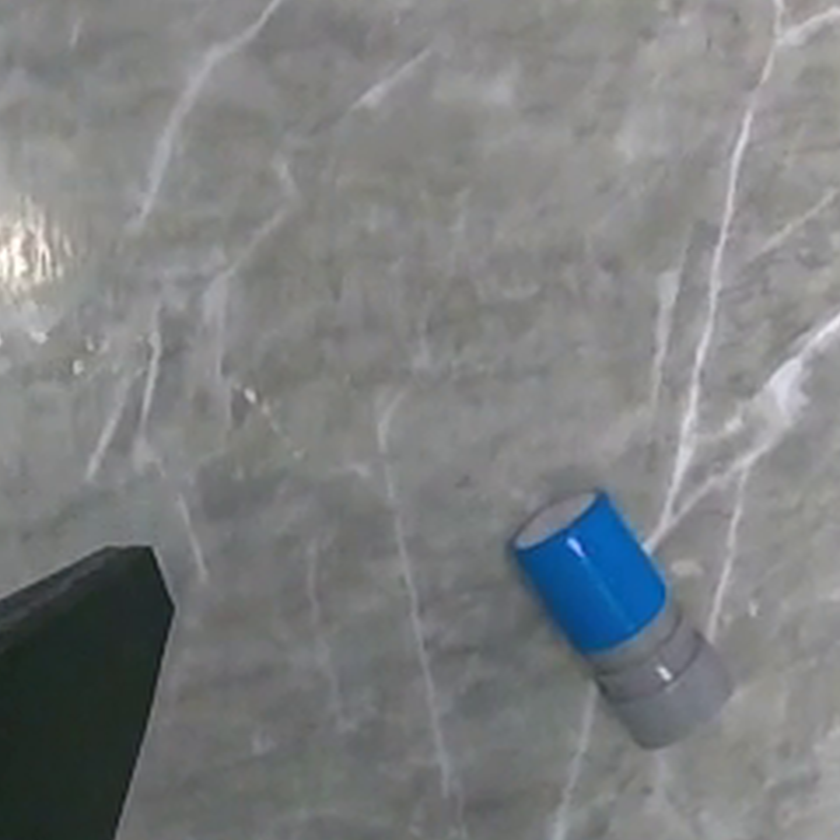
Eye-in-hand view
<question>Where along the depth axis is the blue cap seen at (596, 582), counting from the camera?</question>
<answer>32 centimeters</answer>
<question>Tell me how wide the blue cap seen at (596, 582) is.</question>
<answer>3 centimeters</answer>
